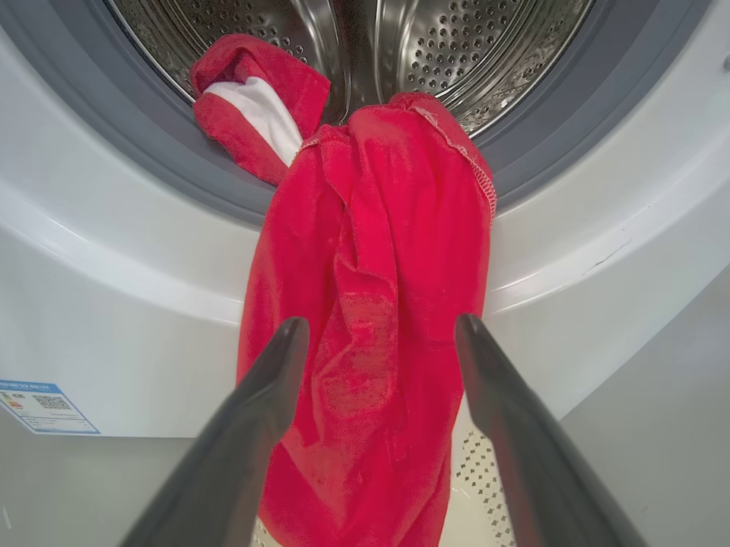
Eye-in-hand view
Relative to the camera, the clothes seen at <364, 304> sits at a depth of 18.3 centimeters.
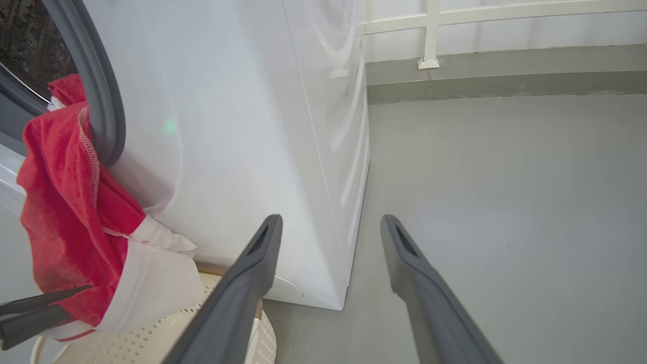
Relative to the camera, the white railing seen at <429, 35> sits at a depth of 83.7 centimeters.
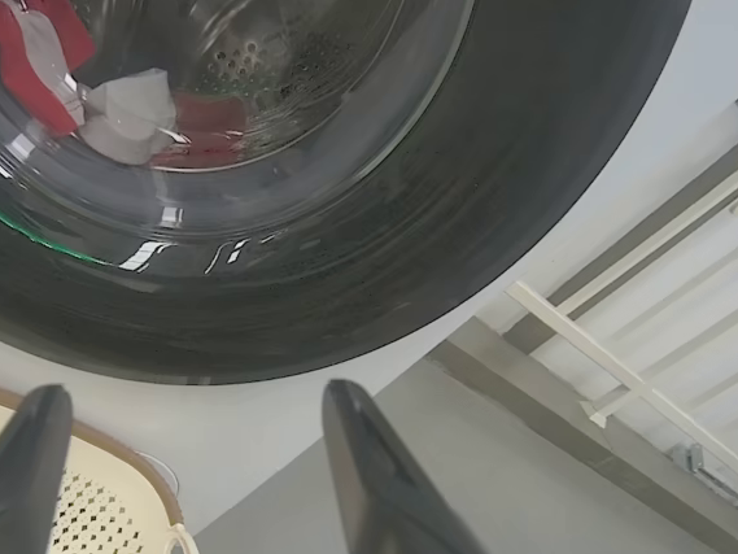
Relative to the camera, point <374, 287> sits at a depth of 39.2 centimeters.
